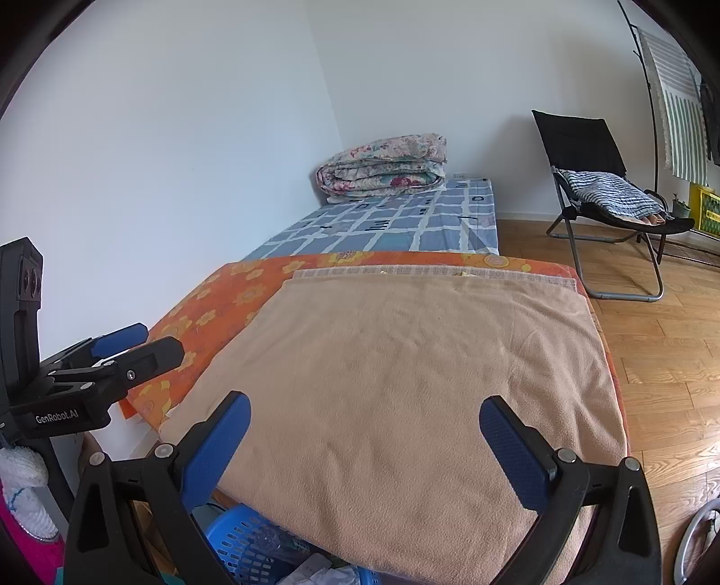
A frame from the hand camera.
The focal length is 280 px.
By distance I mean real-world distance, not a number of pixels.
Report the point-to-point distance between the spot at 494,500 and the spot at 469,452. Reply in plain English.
It's about 6.4 cm.
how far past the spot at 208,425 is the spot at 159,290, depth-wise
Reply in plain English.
I'd say 69.9 cm.
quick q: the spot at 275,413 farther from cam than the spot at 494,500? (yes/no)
Yes
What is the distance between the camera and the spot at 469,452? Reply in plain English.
Roughly 25.8 cm.
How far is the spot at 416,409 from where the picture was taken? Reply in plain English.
31.8 cm.
